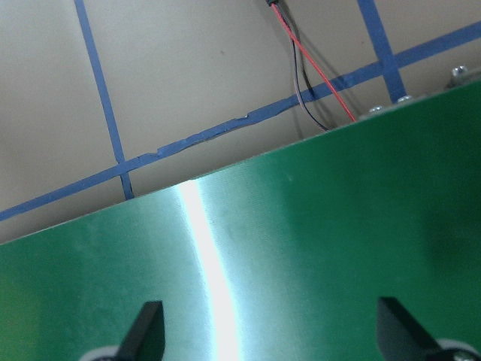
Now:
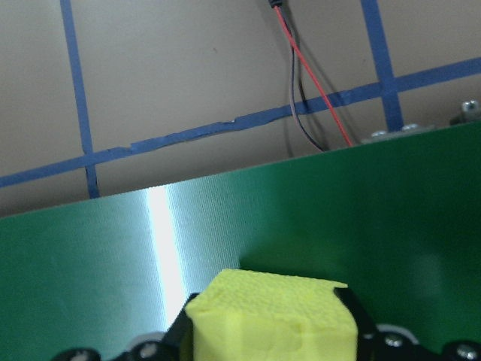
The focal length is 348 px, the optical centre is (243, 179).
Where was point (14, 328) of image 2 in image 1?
[77, 321]
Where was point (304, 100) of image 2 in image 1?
[310, 88]
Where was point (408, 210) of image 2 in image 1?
[411, 177]
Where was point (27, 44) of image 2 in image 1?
[55, 72]
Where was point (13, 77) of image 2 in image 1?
[47, 102]
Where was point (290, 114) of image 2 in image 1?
[298, 103]
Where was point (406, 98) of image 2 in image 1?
[407, 72]
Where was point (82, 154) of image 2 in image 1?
[115, 164]
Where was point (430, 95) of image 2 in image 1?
[429, 67]
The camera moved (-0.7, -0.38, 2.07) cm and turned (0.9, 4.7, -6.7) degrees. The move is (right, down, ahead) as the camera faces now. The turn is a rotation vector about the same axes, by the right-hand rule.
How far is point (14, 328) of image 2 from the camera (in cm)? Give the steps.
In image 1: (77, 321)
Lens distortion: small
Without the rotation = (77, 321) rotated by (-0.9, -4.7, 6.7) degrees = (22, 311)
Parallax in y = 311 - 328 = -17 px
Pixels from centre = 311 - 179 = 132 px
Depth = (focal length × move down - pixels from centre × move ahead) / parallax = (348 × (-0.38) - 132 × 2.07) / (-17) = (-132.24 - 273.24) / (-17) = -405.48 / (-17) = 23.9 cm
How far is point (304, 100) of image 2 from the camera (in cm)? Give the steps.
In image 1: (310, 88)
Lens distortion: small
Without the rotation = (310, 88) rotated by (-0.9, -4.7, 6.7) degrees = (290, 102)
Parallax in x = 290 - 304 = -14 px
Pixels from centre = 290 - 243 = 47 px
Depth = (focal length × move right - pixels from centre × move ahead) / parallax = (348 × (-0.7) - 47 × 2.07) / (-14) = (-243.6 - 97.29) / (-14) = -340.89 / (-14) = 24.3 cm
